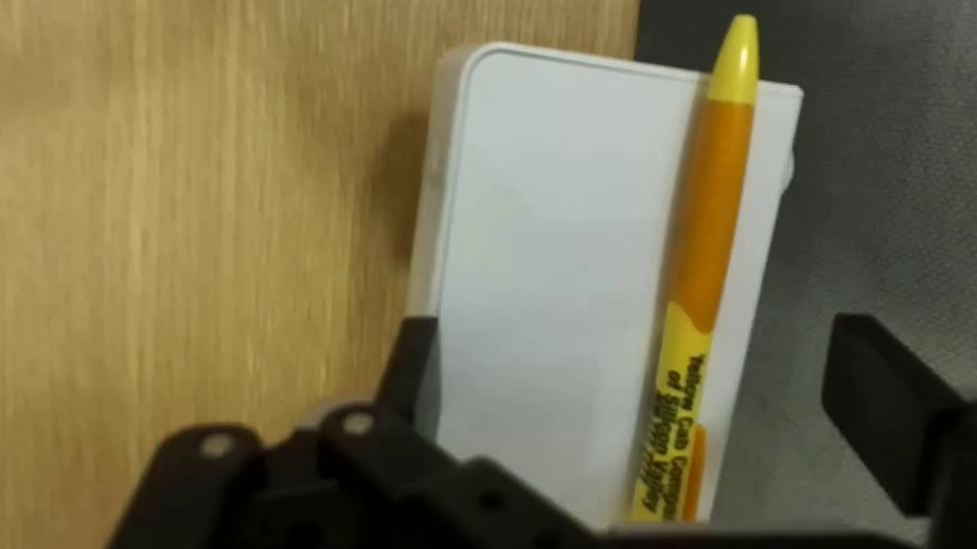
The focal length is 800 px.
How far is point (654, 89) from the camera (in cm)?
15.0
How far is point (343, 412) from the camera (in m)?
0.12
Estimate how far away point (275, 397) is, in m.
0.24
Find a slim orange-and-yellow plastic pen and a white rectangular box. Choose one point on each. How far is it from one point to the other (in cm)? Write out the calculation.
Slim orange-and-yellow plastic pen: at (711, 218), depth ≈ 15.1 cm
White rectangular box: at (557, 203), depth ≈ 15.0 cm
Gap across the image ≈ 3.0 cm
Depth gap = 15.1 − 15.0 = 0.1 cm
Total distance = √(gap across the image² + depth gap²) = √(3.0² + 0.1²) = 3.0 cm
